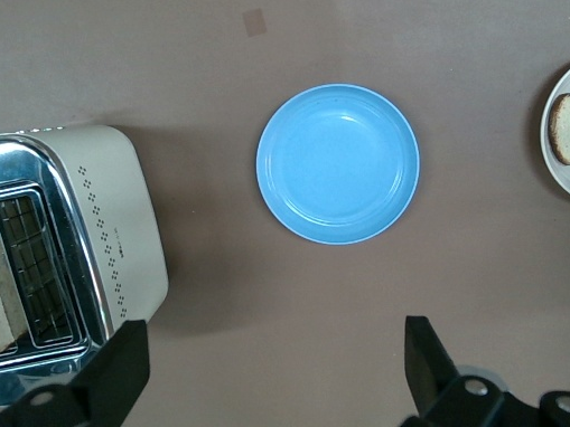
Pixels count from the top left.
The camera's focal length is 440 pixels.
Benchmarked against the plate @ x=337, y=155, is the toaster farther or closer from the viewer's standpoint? Closer.
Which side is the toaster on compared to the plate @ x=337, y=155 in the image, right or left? Left.
